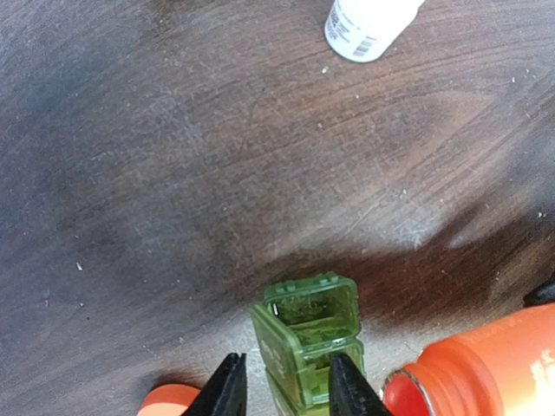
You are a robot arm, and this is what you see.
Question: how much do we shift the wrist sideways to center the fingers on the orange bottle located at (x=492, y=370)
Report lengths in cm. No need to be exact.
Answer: right by 6

